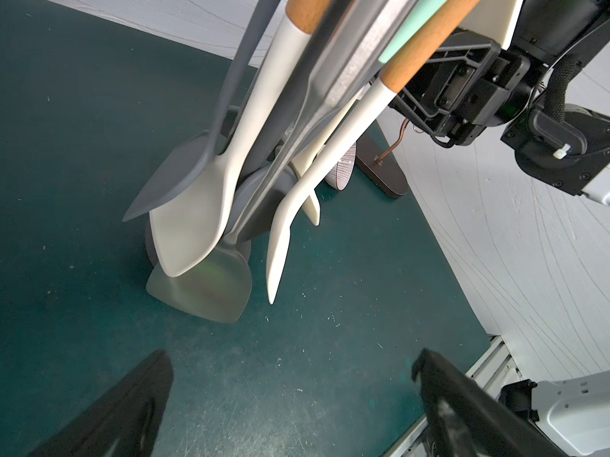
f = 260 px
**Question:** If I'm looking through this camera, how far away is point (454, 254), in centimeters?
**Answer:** Roughly 70.6cm

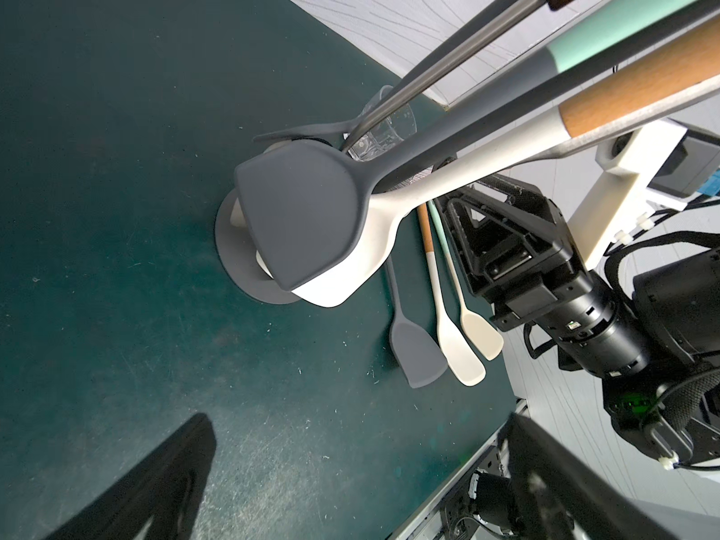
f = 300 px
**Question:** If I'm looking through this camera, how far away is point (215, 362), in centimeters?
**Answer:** Roughly 27.7cm

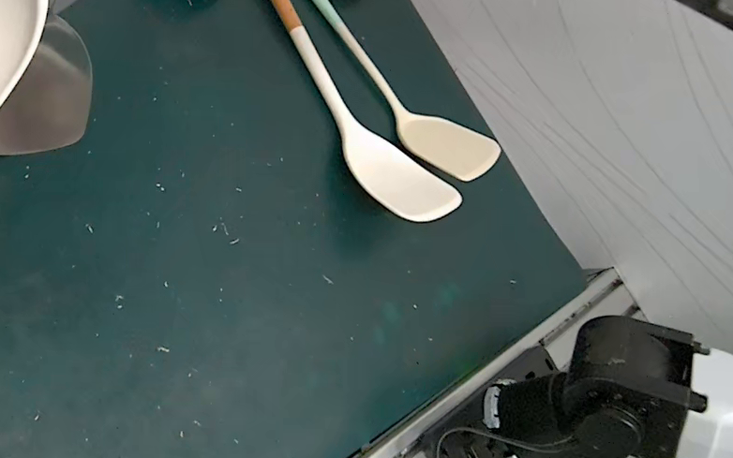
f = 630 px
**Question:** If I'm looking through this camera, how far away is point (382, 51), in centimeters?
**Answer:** Roughly 73.5cm

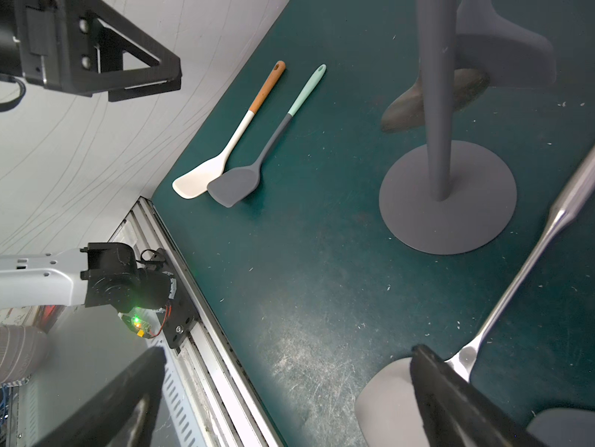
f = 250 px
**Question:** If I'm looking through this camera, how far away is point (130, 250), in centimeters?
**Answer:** Roughly 38.1cm

